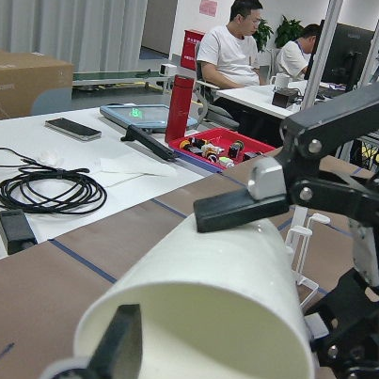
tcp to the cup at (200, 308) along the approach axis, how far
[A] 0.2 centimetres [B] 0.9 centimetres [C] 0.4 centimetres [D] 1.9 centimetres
D
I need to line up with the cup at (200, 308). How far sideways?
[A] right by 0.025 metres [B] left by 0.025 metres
B
